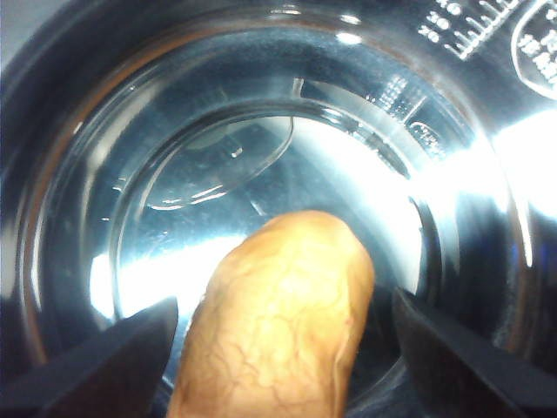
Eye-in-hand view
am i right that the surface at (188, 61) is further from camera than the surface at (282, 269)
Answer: Yes
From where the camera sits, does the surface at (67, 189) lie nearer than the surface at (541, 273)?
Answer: No
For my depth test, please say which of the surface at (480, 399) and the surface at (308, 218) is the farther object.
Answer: surface at (308, 218)
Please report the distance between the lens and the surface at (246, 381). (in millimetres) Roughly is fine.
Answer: 95
